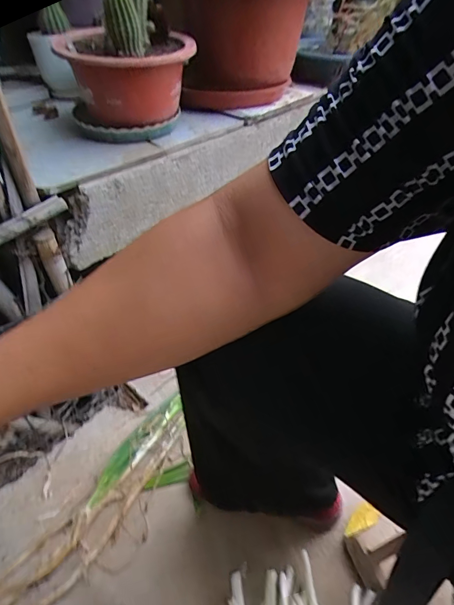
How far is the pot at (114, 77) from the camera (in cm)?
58.3
